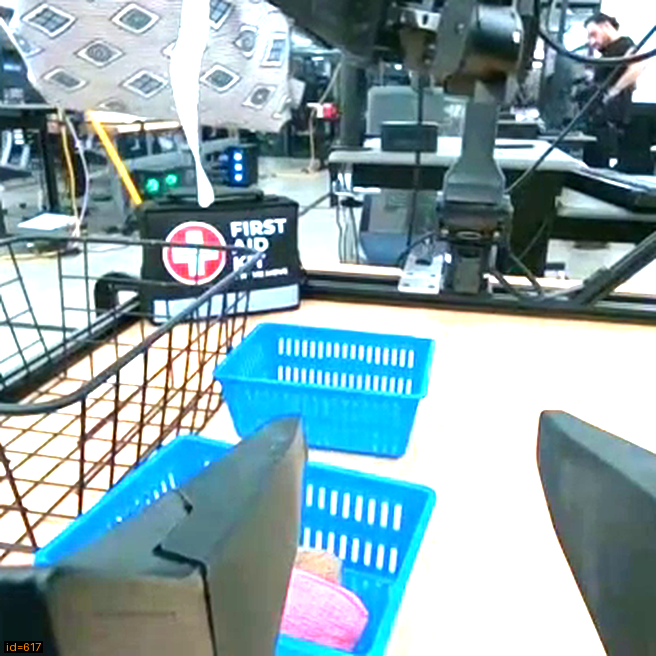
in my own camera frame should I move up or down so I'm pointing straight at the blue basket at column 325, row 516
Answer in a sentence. Going by the hand-eye camera, the hand must shift toward the blue basket at column 325, row 516 down.
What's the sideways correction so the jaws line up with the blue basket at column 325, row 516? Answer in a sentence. Compared with the fingertips, the blue basket at column 325, row 516 sits off to the side by 3.2 centimeters left.
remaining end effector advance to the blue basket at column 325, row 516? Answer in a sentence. For the fingertips to be even with the blue basket at column 325, row 516, the arm must advance 16.9 centimeters.
